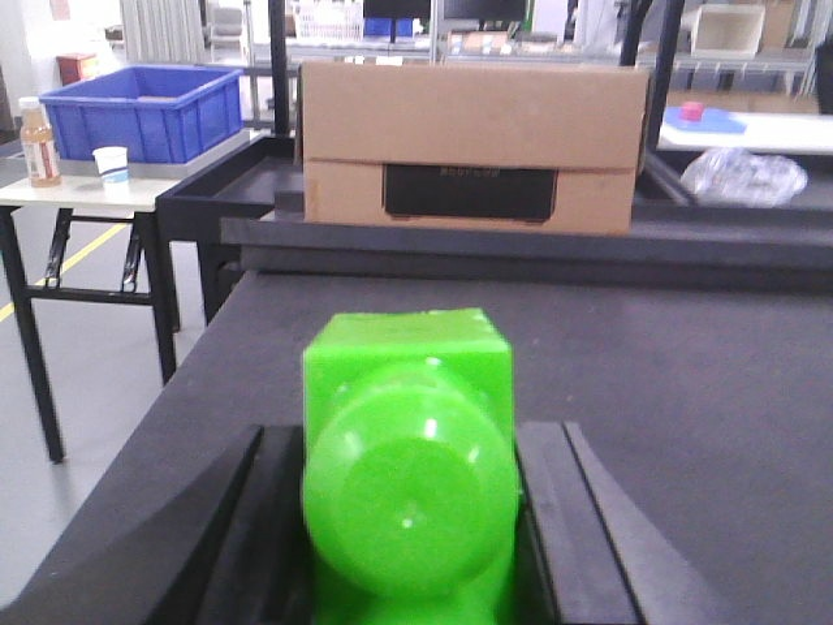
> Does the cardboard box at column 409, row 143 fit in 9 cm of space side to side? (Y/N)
N.
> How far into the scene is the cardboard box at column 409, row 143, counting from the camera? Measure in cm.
Approximately 86.9 cm.
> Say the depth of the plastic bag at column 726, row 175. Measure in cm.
Approximately 156.7 cm.
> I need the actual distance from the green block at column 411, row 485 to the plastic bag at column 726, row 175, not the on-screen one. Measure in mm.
Approximately 1709 mm.
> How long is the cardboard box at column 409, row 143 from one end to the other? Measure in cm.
Approximately 45.0 cm.
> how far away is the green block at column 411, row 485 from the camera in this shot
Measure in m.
Approximately 0.077 m.
